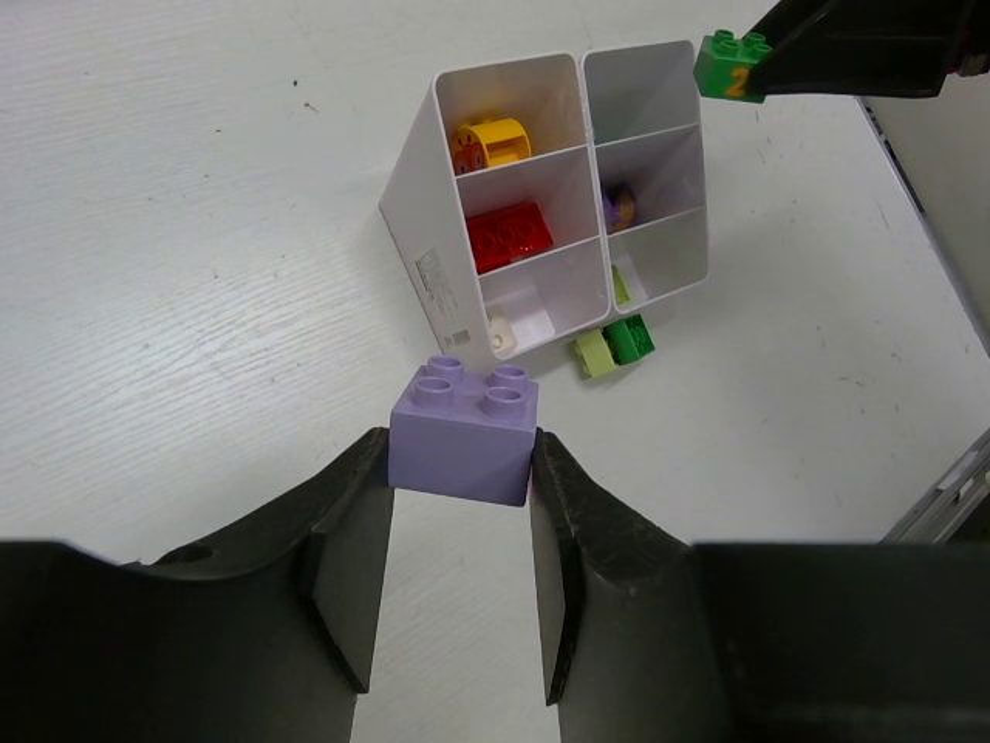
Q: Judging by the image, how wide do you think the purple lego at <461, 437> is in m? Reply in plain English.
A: Around 0.031 m across.
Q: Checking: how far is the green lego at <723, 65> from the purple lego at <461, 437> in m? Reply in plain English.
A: Roughly 0.258 m.
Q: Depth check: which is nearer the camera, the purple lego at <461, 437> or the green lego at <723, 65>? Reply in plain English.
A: It's the purple lego.
